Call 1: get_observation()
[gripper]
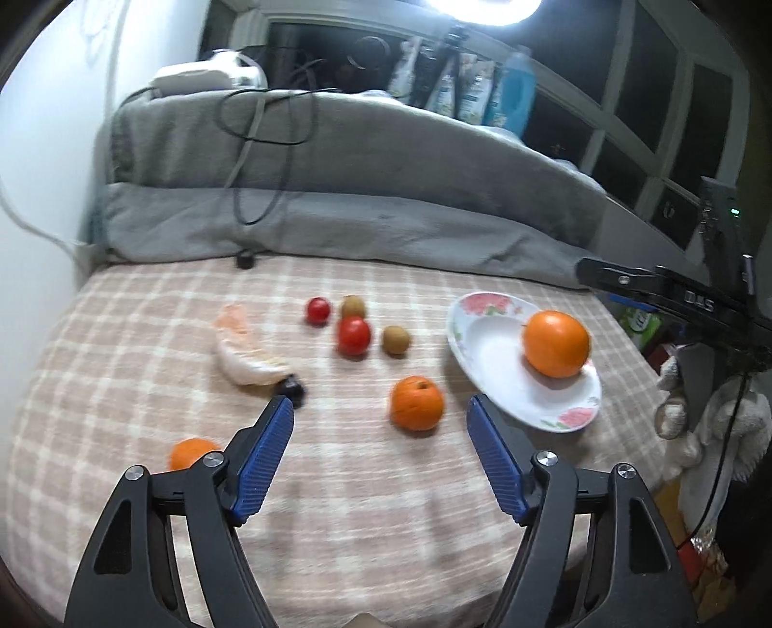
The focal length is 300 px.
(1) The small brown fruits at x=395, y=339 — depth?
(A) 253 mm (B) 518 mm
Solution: A
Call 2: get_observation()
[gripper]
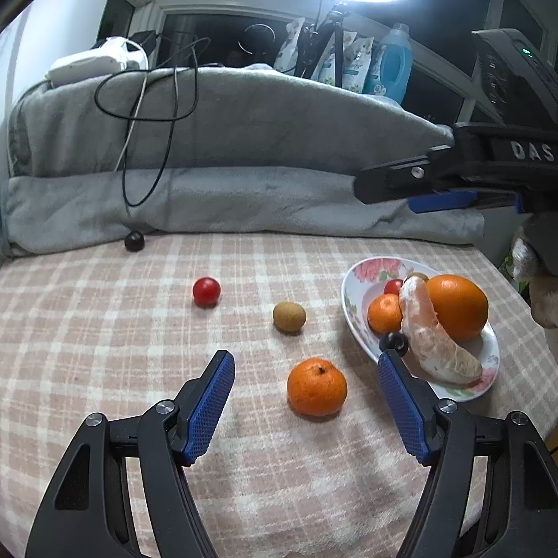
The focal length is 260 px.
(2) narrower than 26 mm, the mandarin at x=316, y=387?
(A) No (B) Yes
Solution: A
